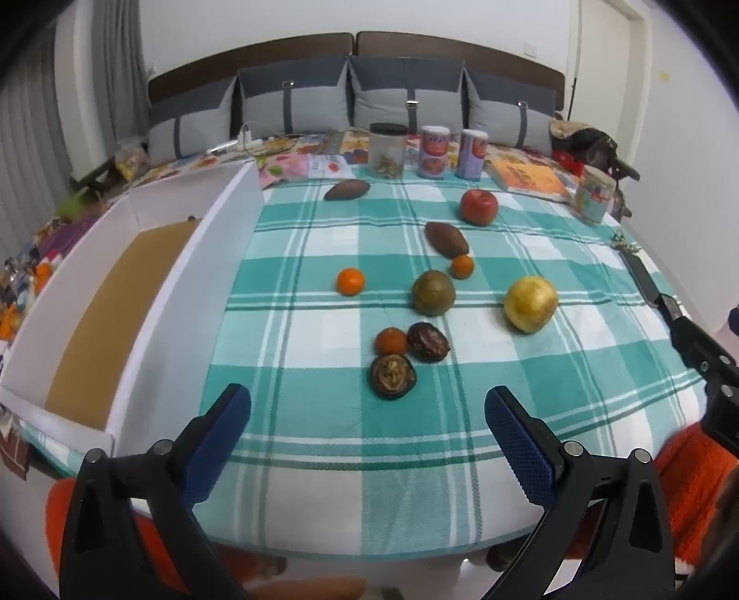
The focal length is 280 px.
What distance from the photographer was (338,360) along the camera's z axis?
275mm

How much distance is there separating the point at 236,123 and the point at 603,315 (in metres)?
1.653

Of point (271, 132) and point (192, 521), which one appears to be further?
point (271, 132)

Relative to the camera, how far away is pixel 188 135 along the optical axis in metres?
1.057

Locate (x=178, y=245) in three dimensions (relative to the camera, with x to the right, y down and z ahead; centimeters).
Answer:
(-32.9, -10.6, 41.6)

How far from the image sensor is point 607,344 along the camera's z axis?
276mm

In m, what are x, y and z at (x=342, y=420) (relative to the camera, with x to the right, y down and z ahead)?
(-0.020, 0.100, 0.233)

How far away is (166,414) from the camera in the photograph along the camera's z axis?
0.577ft

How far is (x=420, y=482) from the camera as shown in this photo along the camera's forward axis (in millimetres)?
194

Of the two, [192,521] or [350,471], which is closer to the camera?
[192,521]

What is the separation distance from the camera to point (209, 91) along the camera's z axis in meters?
1.007

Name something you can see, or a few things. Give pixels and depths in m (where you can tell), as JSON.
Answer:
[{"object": "green checked tablecloth", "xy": [324, 415], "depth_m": 0.235}, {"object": "red apple", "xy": [479, 206], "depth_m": 0.422}, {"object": "yellow pear", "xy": [530, 303], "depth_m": 0.260}, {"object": "white open box", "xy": [153, 295]}, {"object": "greenish-brown round fruit", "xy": [433, 293], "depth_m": 0.291}]

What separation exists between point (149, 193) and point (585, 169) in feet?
3.060

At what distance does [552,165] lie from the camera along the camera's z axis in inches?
42.22

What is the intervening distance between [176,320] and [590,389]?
0.425 m

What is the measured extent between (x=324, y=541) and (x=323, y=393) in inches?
5.30

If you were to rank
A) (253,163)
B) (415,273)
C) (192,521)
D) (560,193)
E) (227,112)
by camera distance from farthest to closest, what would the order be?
(227,112) > (560,193) > (253,163) > (415,273) > (192,521)

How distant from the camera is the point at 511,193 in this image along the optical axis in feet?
1.847
